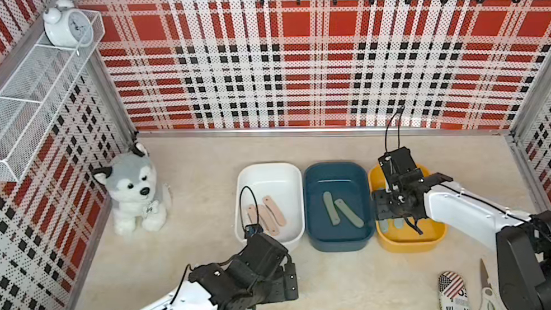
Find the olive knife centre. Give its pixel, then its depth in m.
(328, 198), 1.076 m
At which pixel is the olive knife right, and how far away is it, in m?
(358, 221), 1.030 m
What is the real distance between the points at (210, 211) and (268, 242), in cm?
46.6
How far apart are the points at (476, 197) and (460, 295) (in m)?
0.344
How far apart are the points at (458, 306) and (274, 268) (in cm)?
43.9
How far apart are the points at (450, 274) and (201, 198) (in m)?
0.647
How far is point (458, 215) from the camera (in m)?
0.634
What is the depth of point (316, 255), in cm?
98.4
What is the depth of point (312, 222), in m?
1.024
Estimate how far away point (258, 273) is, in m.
0.642
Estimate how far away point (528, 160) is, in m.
1.226
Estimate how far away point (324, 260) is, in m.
0.973
